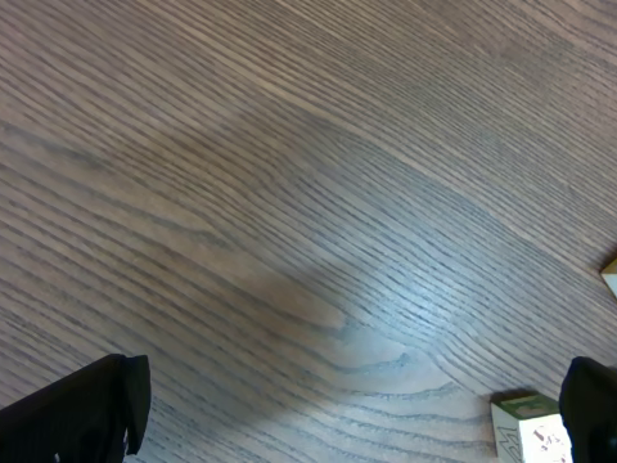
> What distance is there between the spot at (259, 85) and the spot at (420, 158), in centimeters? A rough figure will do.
10 centimeters
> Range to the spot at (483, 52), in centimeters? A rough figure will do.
24 centimeters
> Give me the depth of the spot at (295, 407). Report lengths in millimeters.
212 millimeters
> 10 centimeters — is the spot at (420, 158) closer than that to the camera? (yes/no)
no
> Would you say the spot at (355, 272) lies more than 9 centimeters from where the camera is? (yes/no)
yes
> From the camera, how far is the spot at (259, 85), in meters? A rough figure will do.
0.23 meters
